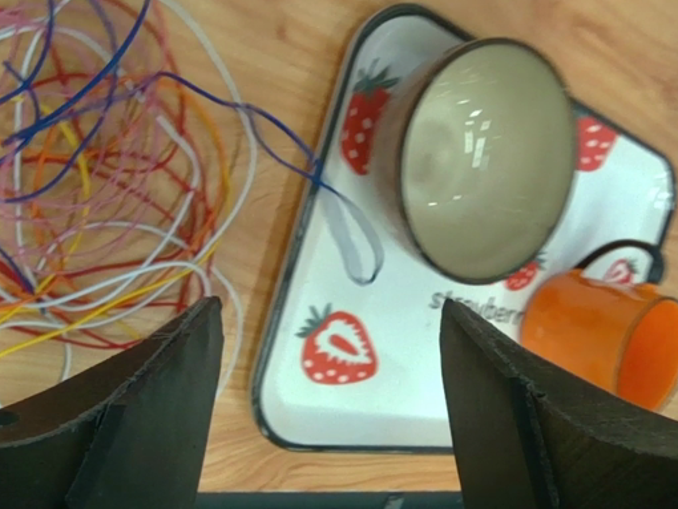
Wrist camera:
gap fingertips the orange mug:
11.7 inches.
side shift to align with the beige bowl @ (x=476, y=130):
3.3 inches to the right.
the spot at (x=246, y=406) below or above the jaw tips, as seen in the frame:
Below.
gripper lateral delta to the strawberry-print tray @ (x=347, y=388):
0.3 inches to the right.
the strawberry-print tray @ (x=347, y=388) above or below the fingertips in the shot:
Below.
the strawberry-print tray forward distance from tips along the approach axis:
3.2 inches.
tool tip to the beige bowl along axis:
7.5 inches.
